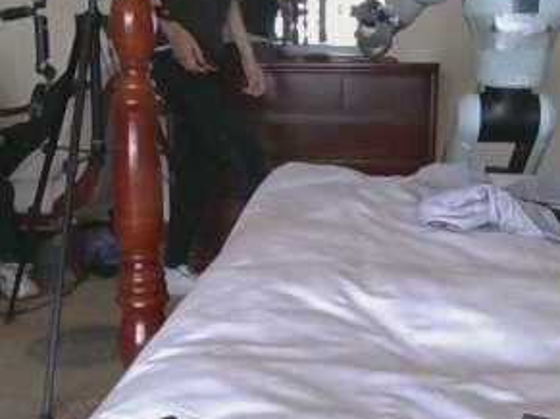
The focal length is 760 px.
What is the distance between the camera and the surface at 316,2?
It's 3.63 m away.

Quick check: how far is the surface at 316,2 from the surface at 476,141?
My estimate is 1.73 m.

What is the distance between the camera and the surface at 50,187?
3.16 m or so.

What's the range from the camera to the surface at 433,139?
About 3.29 m from the camera.

